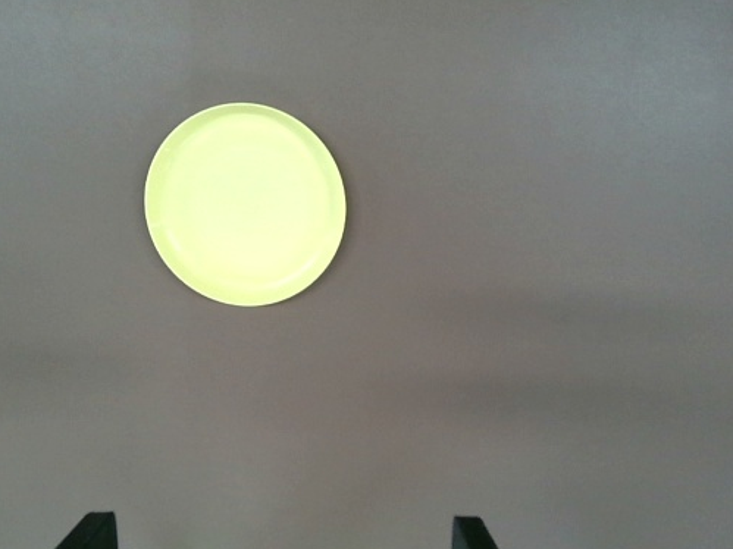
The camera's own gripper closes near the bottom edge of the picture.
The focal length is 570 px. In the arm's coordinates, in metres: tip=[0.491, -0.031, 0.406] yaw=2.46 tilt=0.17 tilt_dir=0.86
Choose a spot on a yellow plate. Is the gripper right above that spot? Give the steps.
Yellow plate: at (244, 190)
Where the gripper would land: (314, 268)
Gap right in the image ~ -0.064 m
Gap up in the image ~ 0.074 m
Image right, in the arm's axes = (cos(yaw), sin(yaw)) = (cos(2.46), sin(2.46)) = (-0.777, 0.630)
Image up, in the arm's axes = (-sin(yaw), cos(yaw)) = (-0.630, -0.777)
Move = gap right * image right + gap up * image up = -0.064 * (-0.777, 0.630) + 0.074 * (-0.630, -0.777) = (0.003, -0.098) m
Goal = tip + move = (0.491, -0.031) + (0.003, -0.098) = (0.494, -0.129) m
Length of the move = sqrt(0.003**2 + (-0.098)**2) = 0.098 m
Lined up (within 0.02 m)? 0.098 >= 0.02, so no
